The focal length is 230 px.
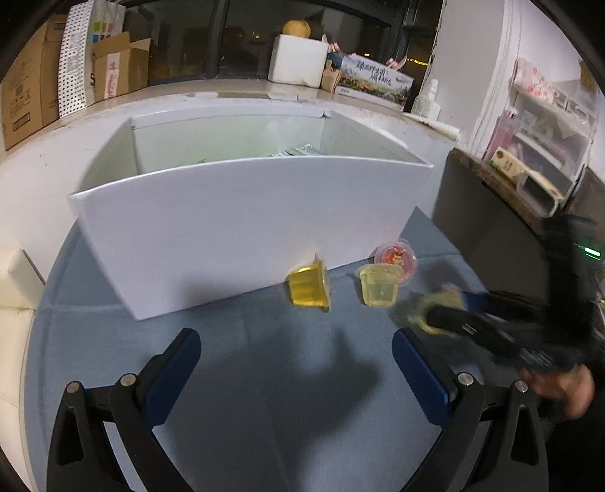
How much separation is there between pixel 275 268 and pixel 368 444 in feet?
0.514

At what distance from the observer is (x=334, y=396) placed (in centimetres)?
14.7

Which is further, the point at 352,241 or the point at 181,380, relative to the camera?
the point at 352,241

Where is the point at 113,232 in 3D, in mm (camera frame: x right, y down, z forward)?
(-100, -16, 97)

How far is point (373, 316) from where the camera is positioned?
0.663 feet

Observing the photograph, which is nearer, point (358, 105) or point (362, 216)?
point (362, 216)

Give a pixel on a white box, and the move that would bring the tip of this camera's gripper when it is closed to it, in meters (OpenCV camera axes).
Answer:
(242, 212), offset (-0.033, -0.064, 0.002)

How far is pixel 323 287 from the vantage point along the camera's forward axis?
0.182 metres

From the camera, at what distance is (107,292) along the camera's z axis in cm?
16.2

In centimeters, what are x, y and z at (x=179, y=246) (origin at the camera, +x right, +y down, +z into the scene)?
(-7.2, -0.9, 12.8)

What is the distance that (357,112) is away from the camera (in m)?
0.381

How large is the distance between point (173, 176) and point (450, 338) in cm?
26.9

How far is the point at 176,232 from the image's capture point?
0.120 metres

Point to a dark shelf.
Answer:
(492, 182)

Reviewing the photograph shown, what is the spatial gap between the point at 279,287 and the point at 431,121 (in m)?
0.710

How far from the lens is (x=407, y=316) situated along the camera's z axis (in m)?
0.208

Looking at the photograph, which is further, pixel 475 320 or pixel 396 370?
pixel 396 370

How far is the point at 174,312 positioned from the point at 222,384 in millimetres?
72

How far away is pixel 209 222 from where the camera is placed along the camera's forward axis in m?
0.126
